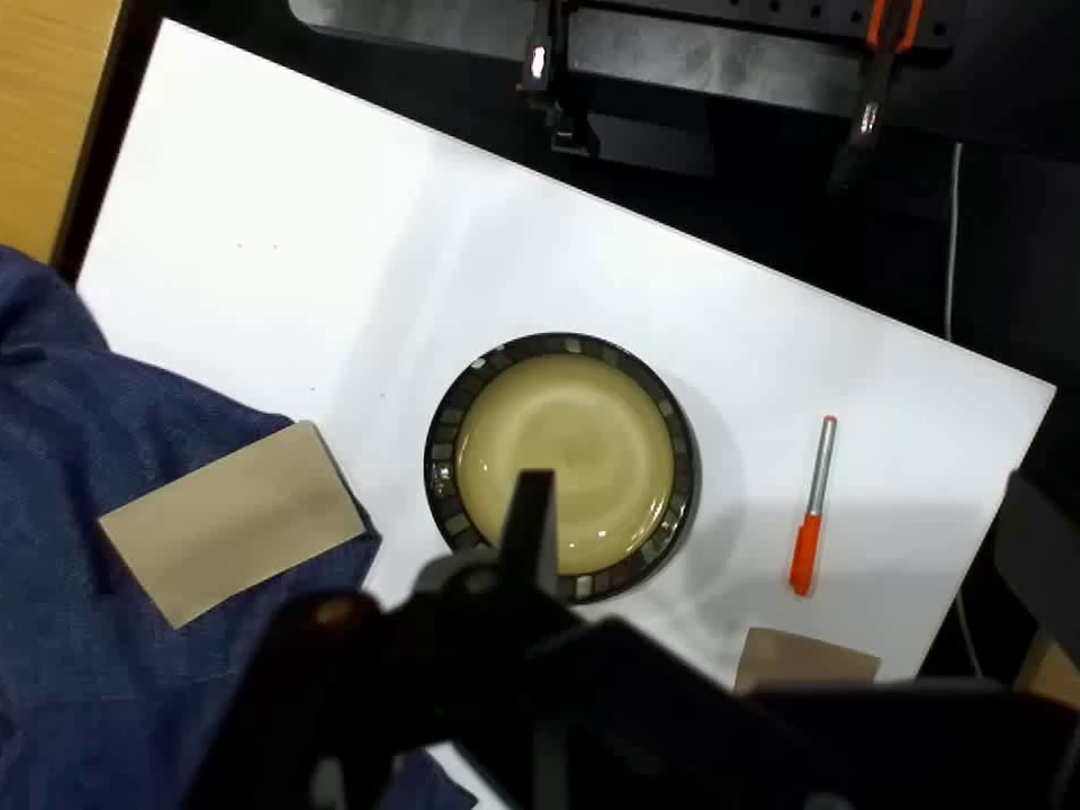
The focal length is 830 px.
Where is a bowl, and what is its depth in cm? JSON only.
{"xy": [569, 432], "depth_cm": 63.8}
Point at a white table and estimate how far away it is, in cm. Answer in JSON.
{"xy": [266, 259], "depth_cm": 66.1}
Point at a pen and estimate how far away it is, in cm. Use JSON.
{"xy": [816, 507], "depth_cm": 63.5}
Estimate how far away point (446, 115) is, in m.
1.374
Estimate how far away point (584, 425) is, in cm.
63.7
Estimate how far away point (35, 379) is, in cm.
65.3
